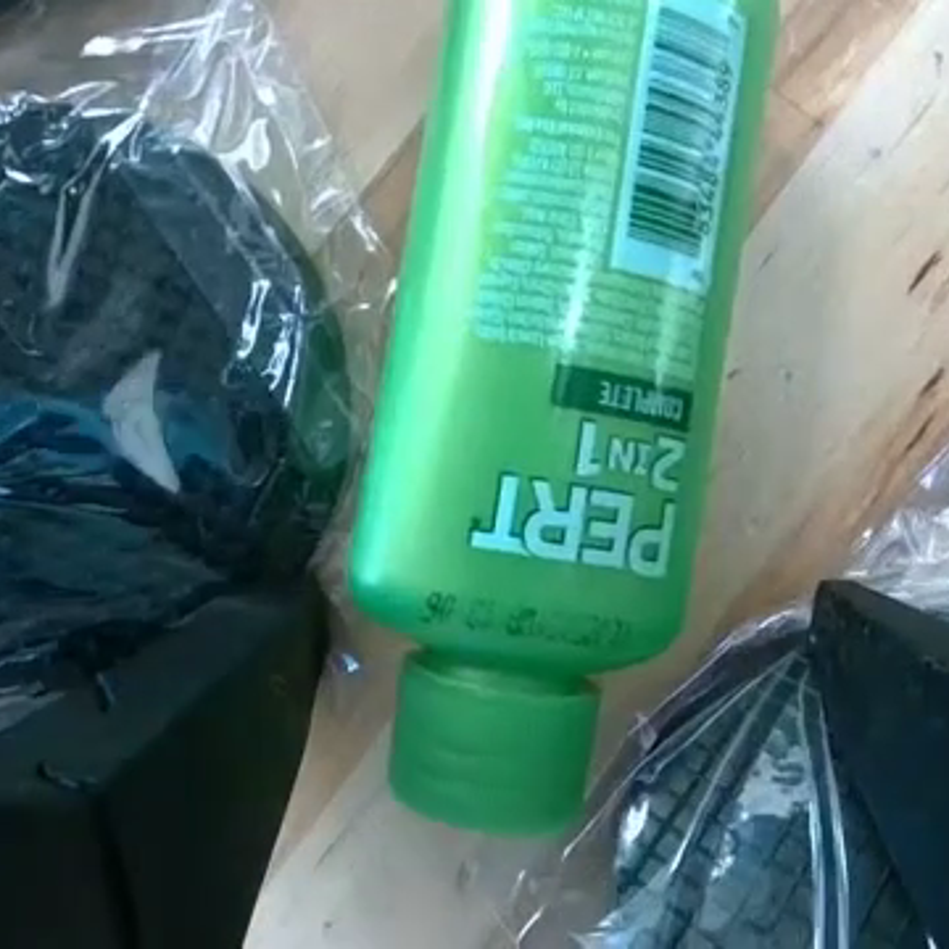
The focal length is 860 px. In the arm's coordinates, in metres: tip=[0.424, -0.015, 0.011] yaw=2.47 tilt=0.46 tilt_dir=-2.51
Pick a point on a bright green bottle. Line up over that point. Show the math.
Bright green bottle: pixel (544, 344)
Spot straight below the gripper: (564, 630)
Offset right in the picture ≈ -0.009 m
Offset up in the picture ≈ 0.027 m
Picture right, in the arm's axes = (cos(yaw), sin(yaw)) = (cos(2.47), sin(2.47)) = (-0.783, 0.622)
Picture up, in the arm's axes = (-sin(yaw), cos(yaw)) = (-0.622, -0.783)
Move = offset right · picture right + offset up · picture up = -0.009 · (-0.783, 0.622) + 0.027 · (-0.622, -0.783) = (-0.010, -0.027) m
Target = tip + move = (0.424, -0.015) + (-0.010, -0.027) = (0.414, -0.042) m
Distance to move = √((-0.010)² + (-0.027)²) = 0.029 m
Lined up before the move (within 0.02 m)? 0.029 ≥ 0.02, so no
